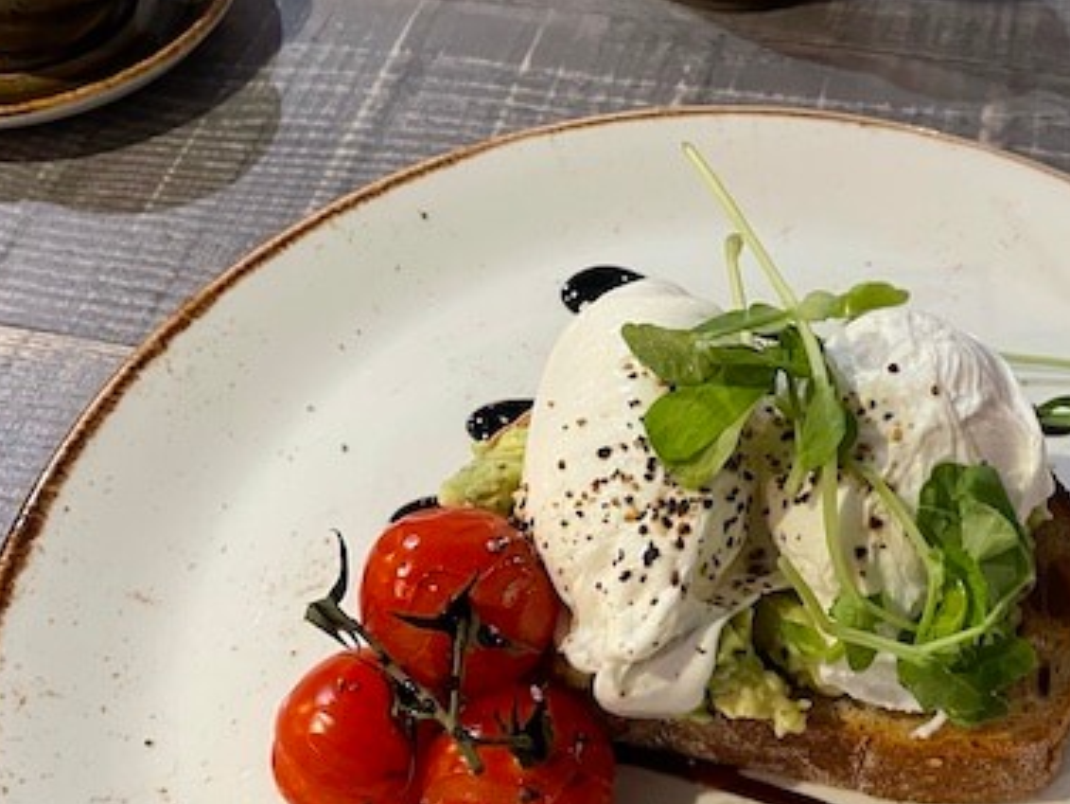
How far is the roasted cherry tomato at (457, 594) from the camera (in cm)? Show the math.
Edge pixels: (358, 604), (561, 604)
True size ~ 3.4 cm
Size in the image = 561 - 358 = 203 px
Focal length ~ 1620 px
Depth = focal length * true size / size in the image = 1620 * 3.4 / 203 = 27.1 cm
